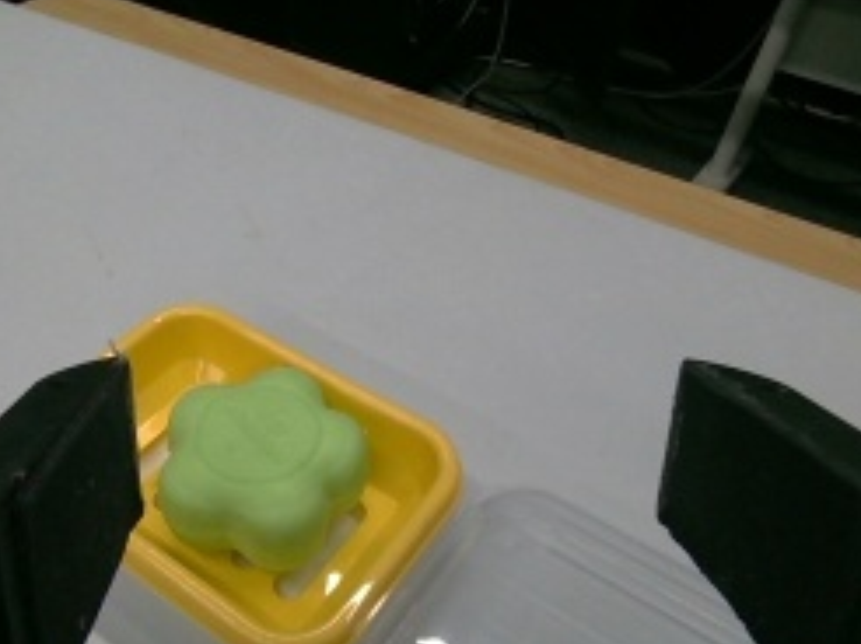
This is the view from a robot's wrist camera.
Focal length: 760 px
The green flower-shaped soap located at (264, 467) is at a depth of 22.1 cm.
To fit around the green flower-shaped soap located at (264, 467), the fingers should spread 6.1 cm.
In the real scene, the yellow soap dish located at (418, 537) and the green flower-shaped soap located at (264, 467) are separated by 4.9 cm, point to point.
